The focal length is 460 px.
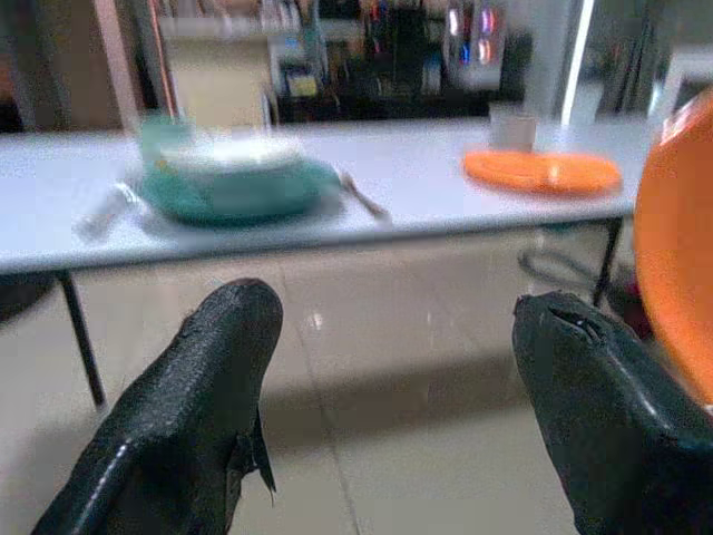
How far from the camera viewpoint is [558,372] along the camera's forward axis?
0.08m

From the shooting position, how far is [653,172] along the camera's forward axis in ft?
0.75

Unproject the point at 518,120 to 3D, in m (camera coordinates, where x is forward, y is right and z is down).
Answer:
(0.754, 0.259, -0.244)

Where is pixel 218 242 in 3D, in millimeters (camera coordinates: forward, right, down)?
(427, -133, -25)

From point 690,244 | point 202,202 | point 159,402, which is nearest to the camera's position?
point 159,402

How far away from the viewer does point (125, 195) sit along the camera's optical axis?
544 mm

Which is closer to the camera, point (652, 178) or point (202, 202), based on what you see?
point (652, 178)

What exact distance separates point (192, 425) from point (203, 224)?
423 millimetres

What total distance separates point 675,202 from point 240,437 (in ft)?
0.78

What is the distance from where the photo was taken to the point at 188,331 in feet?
0.25

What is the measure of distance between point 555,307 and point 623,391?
0.02 metres

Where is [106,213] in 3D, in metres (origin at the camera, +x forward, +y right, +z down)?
(0.496, -0.279, -0.060)

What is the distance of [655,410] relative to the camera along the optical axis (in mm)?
60

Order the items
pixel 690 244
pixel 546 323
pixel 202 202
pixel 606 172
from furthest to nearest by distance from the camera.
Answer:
pixel 606 172 → pixel 202 202 → pixel 690 244 → pixel 546 323

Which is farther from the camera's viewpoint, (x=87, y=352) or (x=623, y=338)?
(x=87, y=352)

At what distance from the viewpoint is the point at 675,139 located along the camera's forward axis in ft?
0.74

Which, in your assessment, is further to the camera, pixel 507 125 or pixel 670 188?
pixel 507 125

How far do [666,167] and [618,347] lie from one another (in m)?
0.20

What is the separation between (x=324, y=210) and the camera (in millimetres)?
522

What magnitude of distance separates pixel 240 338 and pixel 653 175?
233mm

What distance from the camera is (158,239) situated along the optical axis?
1.419 feet

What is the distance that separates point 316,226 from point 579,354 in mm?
414

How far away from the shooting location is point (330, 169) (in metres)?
0.57
